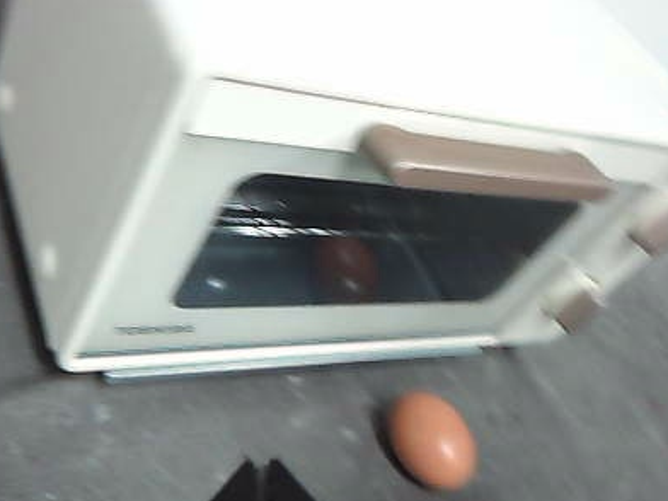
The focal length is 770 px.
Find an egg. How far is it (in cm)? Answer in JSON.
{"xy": [435, 442], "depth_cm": 44.5}
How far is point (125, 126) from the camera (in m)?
0.289
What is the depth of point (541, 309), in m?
0.510
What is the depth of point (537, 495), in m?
0.490
